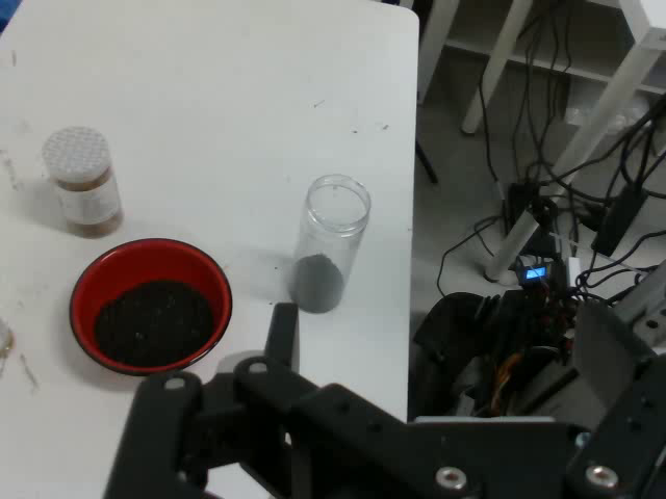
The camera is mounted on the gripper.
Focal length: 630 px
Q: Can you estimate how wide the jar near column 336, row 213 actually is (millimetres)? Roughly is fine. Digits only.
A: 60
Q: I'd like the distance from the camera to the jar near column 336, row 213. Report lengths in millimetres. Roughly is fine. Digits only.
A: 611
